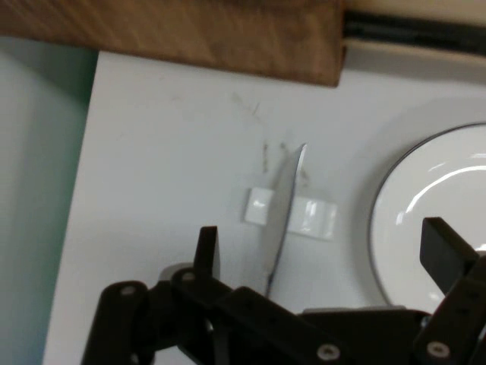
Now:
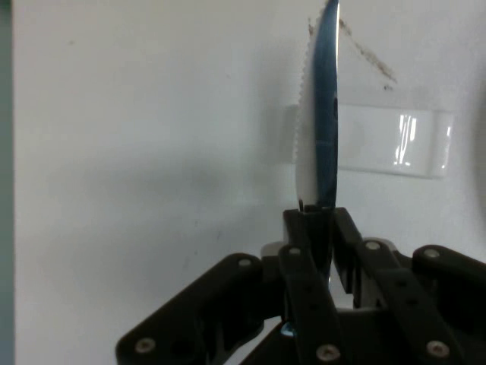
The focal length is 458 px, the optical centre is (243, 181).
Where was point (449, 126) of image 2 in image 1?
[334, 211]
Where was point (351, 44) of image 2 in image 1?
[287, 157]
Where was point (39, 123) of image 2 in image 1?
[94, 179]
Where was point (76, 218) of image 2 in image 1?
[105, 241]
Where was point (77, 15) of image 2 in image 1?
[129, 118]
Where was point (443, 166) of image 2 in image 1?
[329, 233]
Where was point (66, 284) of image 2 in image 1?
[91, 284]
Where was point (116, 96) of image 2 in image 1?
[144, 169]
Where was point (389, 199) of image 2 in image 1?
[300, 251]
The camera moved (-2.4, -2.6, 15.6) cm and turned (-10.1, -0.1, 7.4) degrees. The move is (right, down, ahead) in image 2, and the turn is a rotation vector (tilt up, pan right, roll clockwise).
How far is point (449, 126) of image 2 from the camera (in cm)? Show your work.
Match in image 1: (334, 211)
Lens distortion: small
Corrected for the turn = (334, 211) rotated by (10.1, 0.1, -7.4) degrees = (333, 118)
Shift in x = 333 - 449 = -116 px
Pixels from centre = 333 - 243 = 90 px
Depth = (focal length * move right - pixels from centre * move ahead) / shift = (458 * (-2.4) - 90 * 15.6) / (-116) = (-1099.2 - 1404) / (-116) = -2503.2 / (-116) = 21.6 cm
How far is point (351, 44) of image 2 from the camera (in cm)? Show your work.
Match in image 1: (287, 157)
Lens distortion: small
Corrected for the turn = (287, 157) rotated by (10.1, 0.1, -7.4) degrees = (280, 69)
Shift in x = 280 - 351 = -71 px
Pixels from centre = 280 - 243 = 37 px
Depth = (focal length * move right - pixels from centre * move ahead) / shift = (458 * (-2.4) - 37 * 15.6) / (-71) = (-1099.2 - 577.2) / (-71) = -1676.4 / (-71) = 23.6 cm
